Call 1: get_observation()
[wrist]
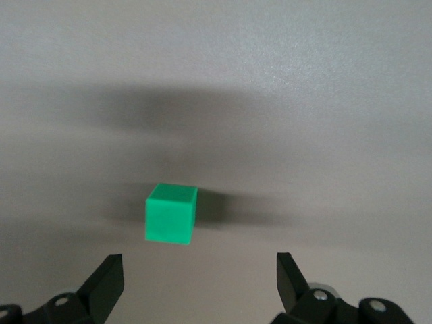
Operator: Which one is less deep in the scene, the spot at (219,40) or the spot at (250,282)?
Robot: The spot at (219,40) is closer.
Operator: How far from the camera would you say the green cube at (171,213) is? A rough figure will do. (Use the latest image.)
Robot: It's about 8 inches away.
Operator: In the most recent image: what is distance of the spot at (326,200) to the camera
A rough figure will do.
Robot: Roughly 9 inches.
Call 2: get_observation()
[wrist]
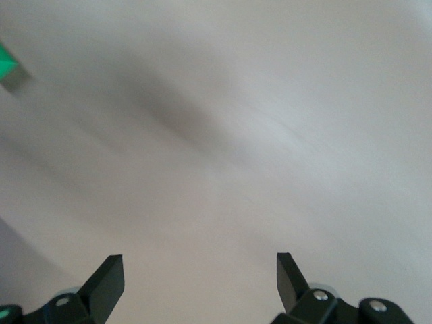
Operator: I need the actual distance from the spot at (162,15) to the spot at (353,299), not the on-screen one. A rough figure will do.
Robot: About 18 inches, straight-line.
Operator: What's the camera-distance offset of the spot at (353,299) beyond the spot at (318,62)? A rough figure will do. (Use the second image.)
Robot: It's 4 inches deeper.
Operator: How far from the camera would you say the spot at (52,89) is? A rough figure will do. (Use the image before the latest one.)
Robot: Roughly 8 inches from the viewpoint.
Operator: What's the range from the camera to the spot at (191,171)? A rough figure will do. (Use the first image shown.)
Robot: I'd say 9 inches.
